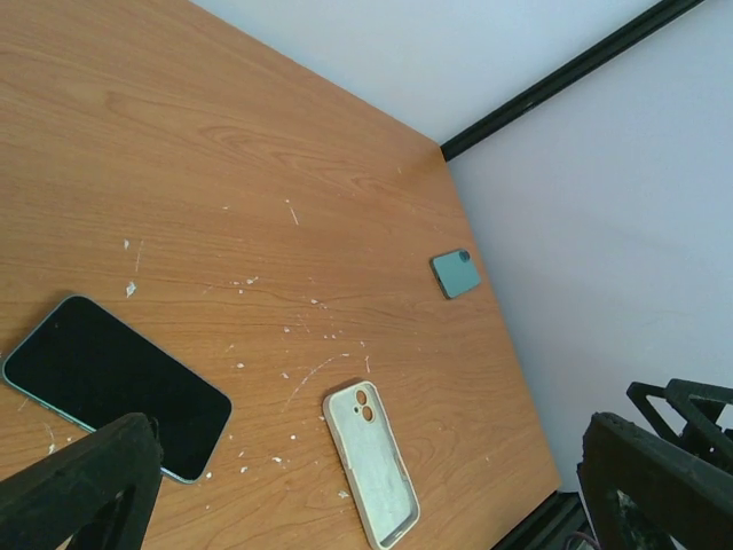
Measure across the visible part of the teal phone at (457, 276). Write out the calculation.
True size ≈ 7.0 cm
Edges: (447, 253), (464, 291)
Size in the image = √((464 − 447)² + (291 − 253)²) = 42 px
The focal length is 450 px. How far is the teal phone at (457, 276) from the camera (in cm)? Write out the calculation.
Depth = focal length × true size ÷ size in the image = 450 × 7.0 ÷ 42 = 75.0 cm
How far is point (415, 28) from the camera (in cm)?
65.9
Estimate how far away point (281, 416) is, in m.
0.398
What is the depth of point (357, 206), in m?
0.629
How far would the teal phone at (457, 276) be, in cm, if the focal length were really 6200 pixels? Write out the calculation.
Depth = focal length × true size ÷ size in the image = 6200 × 7.0 ÷ 42 = 1033.3 cm
